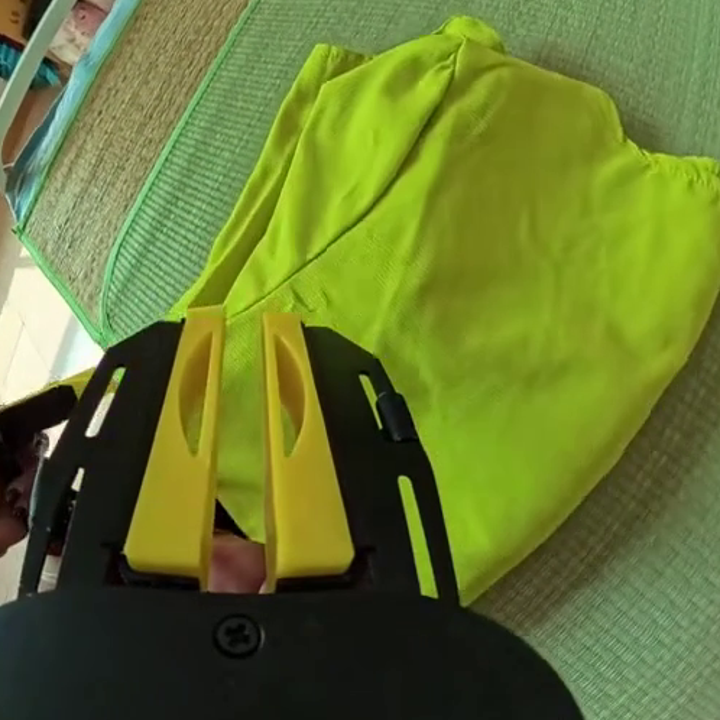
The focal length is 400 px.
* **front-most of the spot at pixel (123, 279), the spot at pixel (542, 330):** spot at pixel (542, 330)
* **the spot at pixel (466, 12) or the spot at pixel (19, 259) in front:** spot at pixel (466, 12)
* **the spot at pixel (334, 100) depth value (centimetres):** 23.5
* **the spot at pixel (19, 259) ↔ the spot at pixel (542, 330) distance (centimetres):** 228.6
